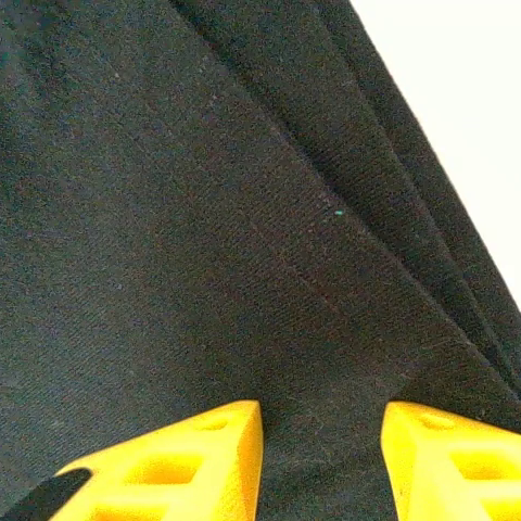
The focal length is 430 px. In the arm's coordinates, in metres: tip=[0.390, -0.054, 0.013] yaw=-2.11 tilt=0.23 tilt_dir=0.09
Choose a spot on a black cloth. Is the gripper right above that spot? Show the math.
Black cloth: at (223, 217)
Going straight down, the gripper lands at: (325, 422)
Offset right in the picture: about -0.019 m
Offset up in the picture: about 0.046 m
Picture right, in the arm's axes = (cos(yaw), sin(yaw)) = (cos(-2.11), sin(-2.11)) = (-0.513, -0.858)
Picture up, in the arm's axes = (-sin(yaw), cos(yaw)) = (0.858, -0.513)
Move = offset right * picture right + offset up * picture up = -0.019 * (-0.513, -0.858) + 0.046 * (0.858, -0.513) = (0.049, -0.007) m
Goal = tip + move = (0.390, -0.054) + (0.049, -0.007) = (0.439, -0.061) m
Length of the move = sqrt(0.049^2 + (-0.007)^2) = 0.049 m
Lined up (within 0.02 m)? 0.049 >= 0.02, so no
